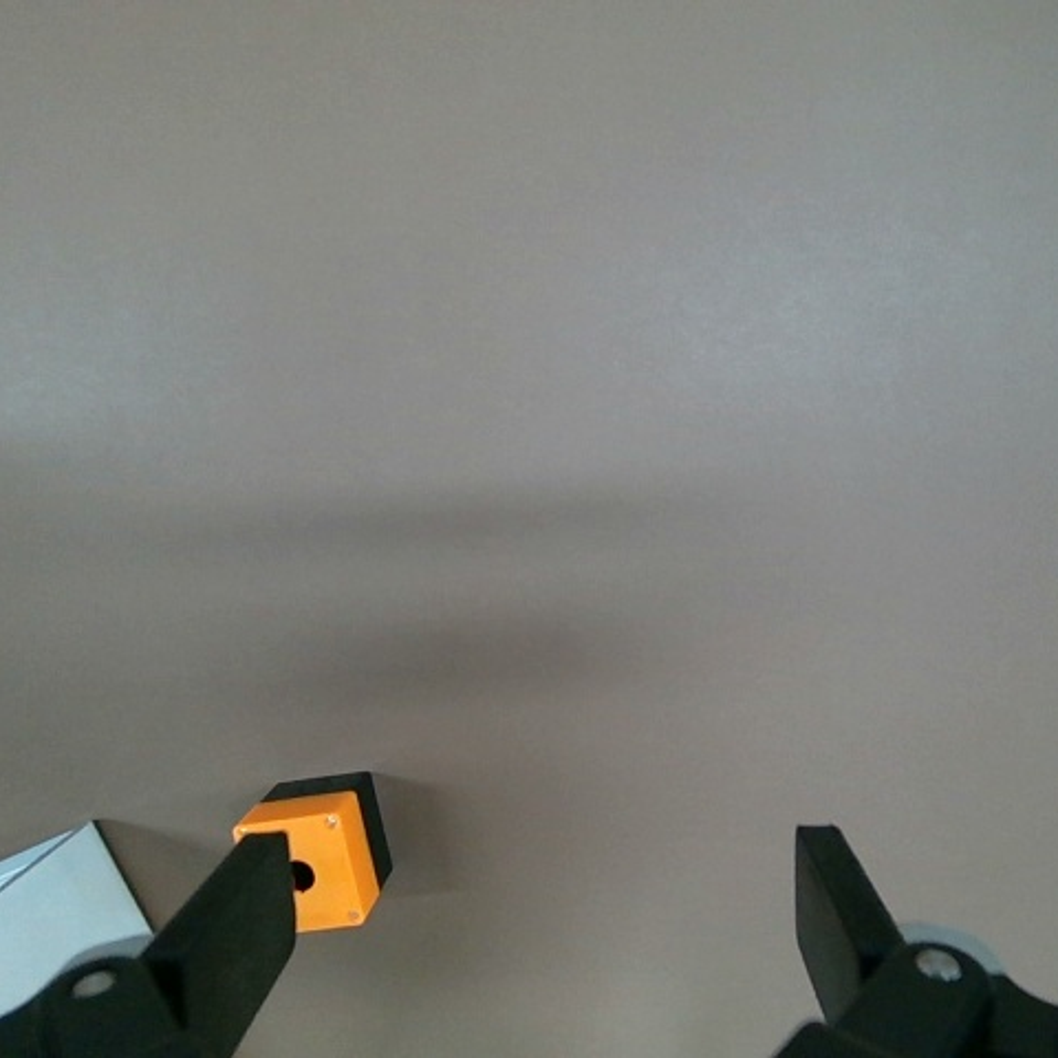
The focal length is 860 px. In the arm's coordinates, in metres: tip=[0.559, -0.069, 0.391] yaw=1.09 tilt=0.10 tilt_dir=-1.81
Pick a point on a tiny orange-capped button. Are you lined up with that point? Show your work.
Tiny orange-capped button: at (327, 816)
Where the gripper would land: (634, 539)
Offset right in the image ~ -0.192 m
Offset up in the image ~ -0.167 m
Image right, in the arm's axes = (cos(yaw), sin(yaw)) = (cos(1.09), sin(1.09)) = (0.462, 0.887)
Image up, in the arm's axes = (-sin(yaw), cos(yaw)) = (-0.887, 0.462)
Move = offset right * image right + offset up * image up = -0.192 * (0.462, 0.887) + (-0.167) * (-0.887, 0.462) = (0.059, -0.247) m
New position = tip + move = (0.559, -0.069) + (0.059, -0.247) = (0.618, -0.316) m
Distance to move = sqrt(0.059**2 + (-0.247)**2) = 0.254 m
Lined up (within 0.02 m)? 0.254 >= 0.02, so no
